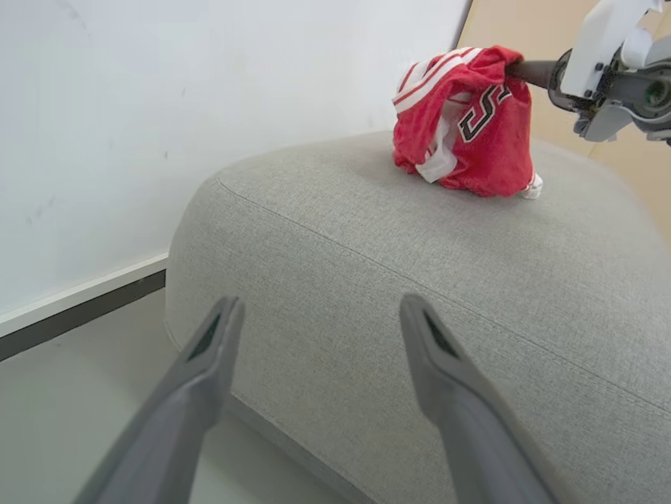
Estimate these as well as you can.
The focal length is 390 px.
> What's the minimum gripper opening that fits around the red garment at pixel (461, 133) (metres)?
Around 0.128 m
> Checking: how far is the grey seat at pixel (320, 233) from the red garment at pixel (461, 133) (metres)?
Around 0.170 m
